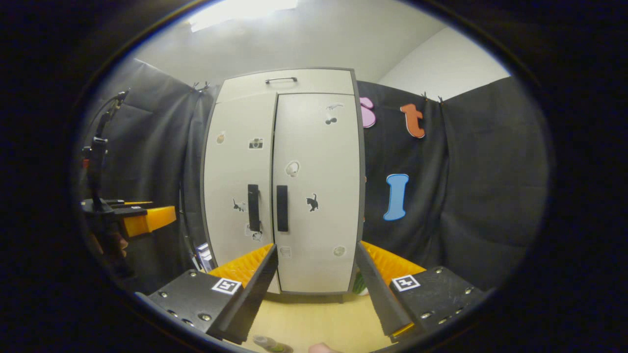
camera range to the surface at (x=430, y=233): 863 millimetres
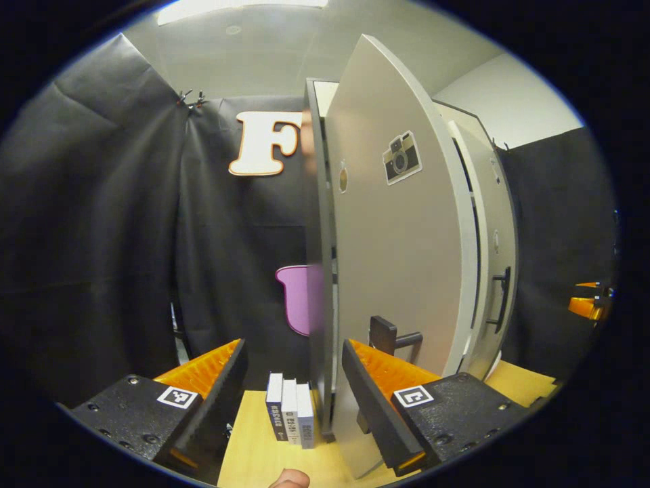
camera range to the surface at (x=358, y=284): 252 millimetres
